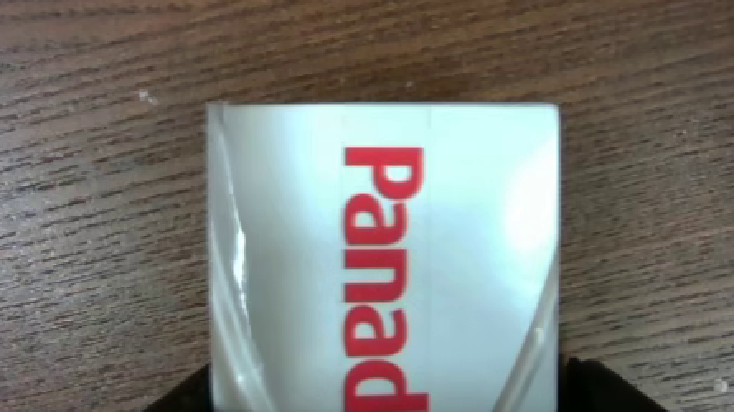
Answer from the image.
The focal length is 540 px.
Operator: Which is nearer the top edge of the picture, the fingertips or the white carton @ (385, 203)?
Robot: the white carton @ (385, 203)
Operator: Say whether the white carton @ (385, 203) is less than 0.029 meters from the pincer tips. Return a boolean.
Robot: false
